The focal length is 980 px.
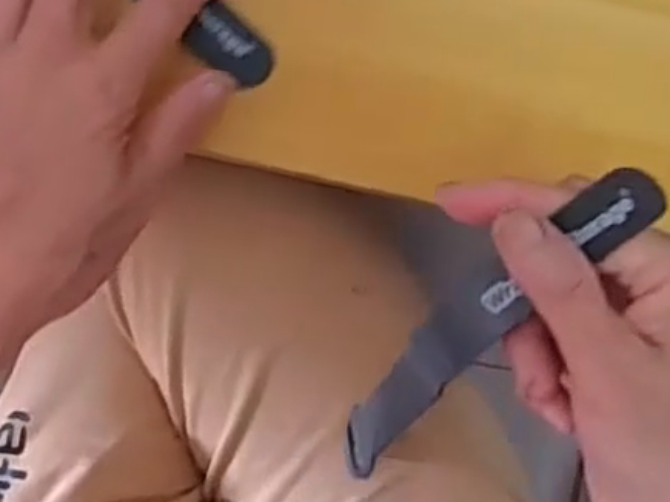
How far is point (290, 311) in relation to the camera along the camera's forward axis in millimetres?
402

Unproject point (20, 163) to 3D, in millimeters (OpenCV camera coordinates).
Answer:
(-95, -27, 297)

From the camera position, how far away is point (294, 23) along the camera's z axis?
374 millimetres

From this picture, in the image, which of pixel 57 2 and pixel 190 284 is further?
pixel 190 284

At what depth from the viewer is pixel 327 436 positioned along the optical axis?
41.6cm

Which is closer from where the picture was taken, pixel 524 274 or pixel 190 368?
pixel 524 274

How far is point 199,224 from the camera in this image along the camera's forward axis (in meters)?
0.39

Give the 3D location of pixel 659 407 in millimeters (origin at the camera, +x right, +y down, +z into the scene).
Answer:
(90, 43, 275)

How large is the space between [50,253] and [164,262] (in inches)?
4.21

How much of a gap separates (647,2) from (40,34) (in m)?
0.24

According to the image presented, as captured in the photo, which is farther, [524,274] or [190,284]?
[190,284]

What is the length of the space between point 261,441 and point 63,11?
0.664 ft

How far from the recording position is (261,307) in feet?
1.32

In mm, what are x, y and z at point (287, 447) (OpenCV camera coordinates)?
(-20, 82, 425)

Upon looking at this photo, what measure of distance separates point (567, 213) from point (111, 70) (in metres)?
0.15

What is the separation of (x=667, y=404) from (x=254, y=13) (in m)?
0.20

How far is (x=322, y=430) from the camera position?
0.42 metres

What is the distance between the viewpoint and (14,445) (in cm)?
44.2

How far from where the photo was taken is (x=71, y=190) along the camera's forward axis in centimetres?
30.0

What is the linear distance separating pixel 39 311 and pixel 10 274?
0.02m

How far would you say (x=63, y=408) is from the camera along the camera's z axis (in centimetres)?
44.2
